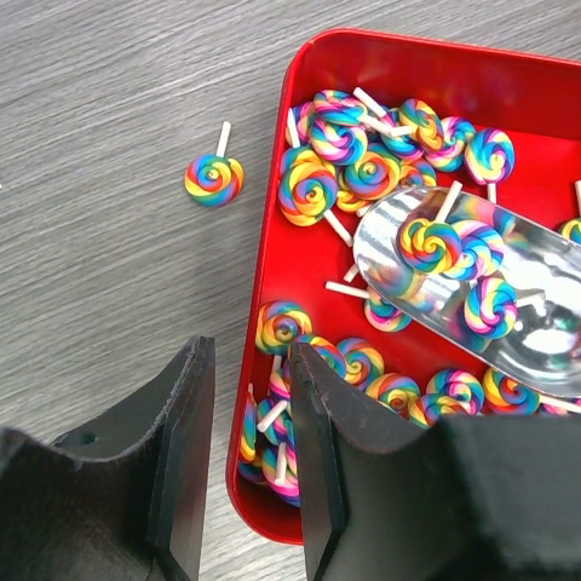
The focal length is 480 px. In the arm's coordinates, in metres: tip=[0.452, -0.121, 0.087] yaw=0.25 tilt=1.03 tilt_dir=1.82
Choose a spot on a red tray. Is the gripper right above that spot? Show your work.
Red tray: at (574, 118)
Spot straight below the gripper: (253, 356)
Error right in the image: about 0.142 m
Error up in the image: about 0.103 m
Image right, in the arm's axes = (cos(yaw), sin(yaw)) = (cos(0.25), sin(0.25)) = (0.969, 0.247)
Image up, in the arm's axes = (-sin(yaw), cos(yaw)) = (-0.247, 0.969)
Move = error right * image right + error up * image up = 0.142 * (0.969, 0.247) + 0.103 * (-0.247, 0.969) = (0.112, 0.135) m
New position = tip + move = (0.452, -0.121) + (0.112, 0.135) = (0.564, 0.014) m
Length of the move = sqrt(0.112^2 + 0.135^2) = 0.175 m
Lined up (within 0.02 m)? 0.175 >= 0.02, so no
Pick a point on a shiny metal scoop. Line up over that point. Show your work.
Shiny metal scoop: at (577, 341)
Spot straight below the gripper: (253, 356)
Error right in the image: about 0.127 m
Error up in the image: about 0.004 m
Image right, in the arm's axes = (cos(yaw), sin(yaw)) = (cos(0.25), sin(0.25)) = (0.969, 0.247)
Image up, in the arm's axes = (-sin(yaw), cos(yaw)) = (-0.247, 0.969)
Move = error right * image right + error up * image up = 0.127 * (0.969, 0.247) + 0.004 * (-0.247, 0.969) = (0.122, 0.035) m
New position = tip + move = (0.452, -0.121) + (0.122, 0.035) = (0.574, -0.086) m
Length of the move = sqrt(0.122^2 + 0.035^2) = 0.127 m
Lined up before moving (within 0.02 m)? 0.127 >= 0.02, so no
